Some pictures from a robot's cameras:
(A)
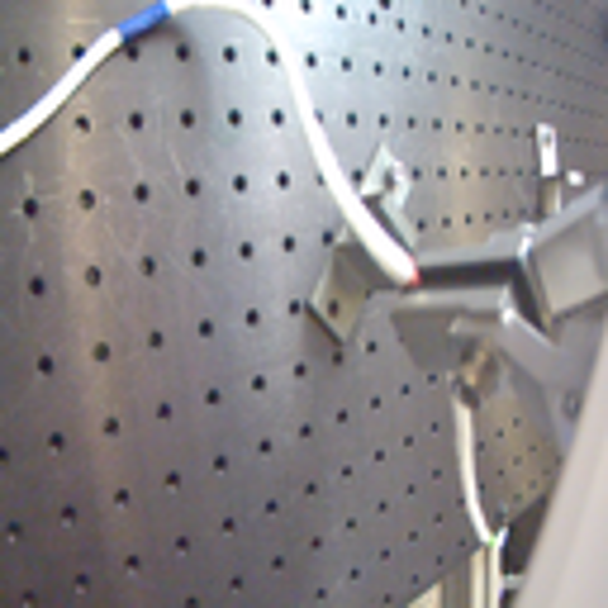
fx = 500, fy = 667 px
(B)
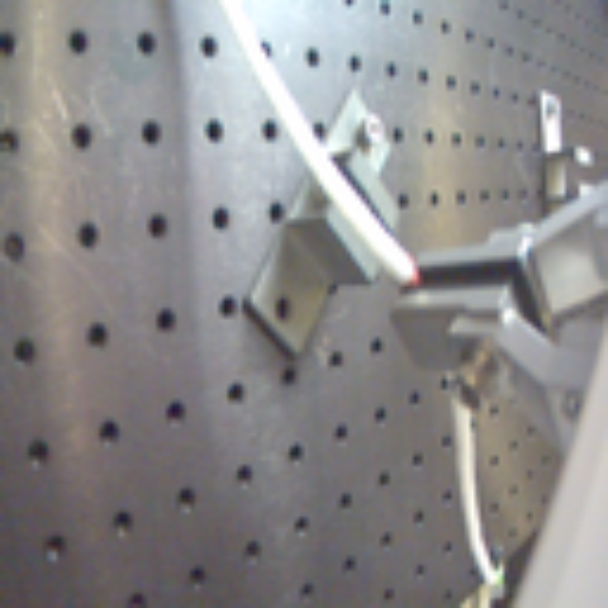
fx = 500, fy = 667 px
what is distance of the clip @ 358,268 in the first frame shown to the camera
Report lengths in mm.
The clip @ 358,268 in the first frame shown has a depth from the camera of 267 millimeters.
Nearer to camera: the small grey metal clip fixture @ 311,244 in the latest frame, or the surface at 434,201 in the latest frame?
Of the small grey metal clip fixture @ 311,244 in the latest frame and the surface at 434,201 in the latest frame, the camera is closer to the small grey metal clip fixture @ 311,244 in the latest frame.
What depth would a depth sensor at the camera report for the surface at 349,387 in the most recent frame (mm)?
The surface at 349,387 in the most recent frame has a depth from the camera of 220 millimeters.
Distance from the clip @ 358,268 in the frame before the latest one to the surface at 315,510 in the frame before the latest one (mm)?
The surface at 315,510 in the frame before the latest one and the clip @ 358,268 in the frame before the latest one sit about 102 millimeters from each other.
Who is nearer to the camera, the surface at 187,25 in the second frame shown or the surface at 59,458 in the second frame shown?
Checking the surface at 187,25 in the second frame shown against the surface at 59,458 in the second frame shown, the one with less depth is the surface at 59,458 in the second frame shown.
